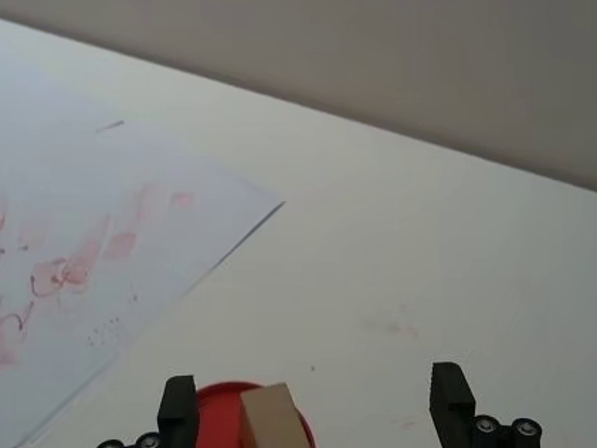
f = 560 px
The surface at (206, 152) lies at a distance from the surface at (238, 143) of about 2 cm.
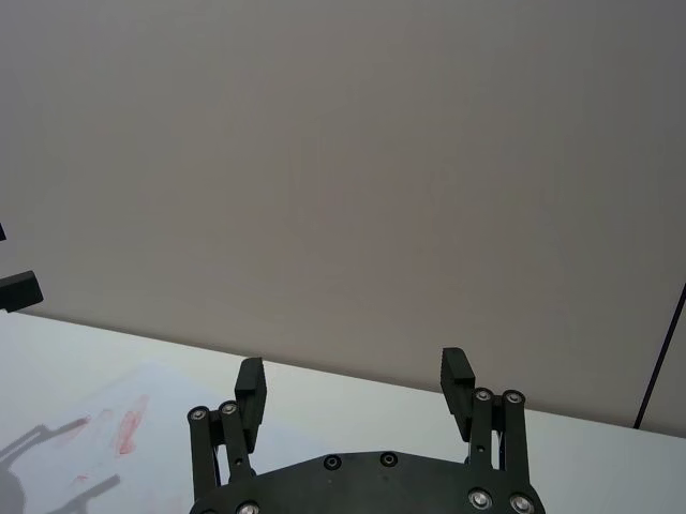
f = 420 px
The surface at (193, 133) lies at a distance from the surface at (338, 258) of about 18 cm.
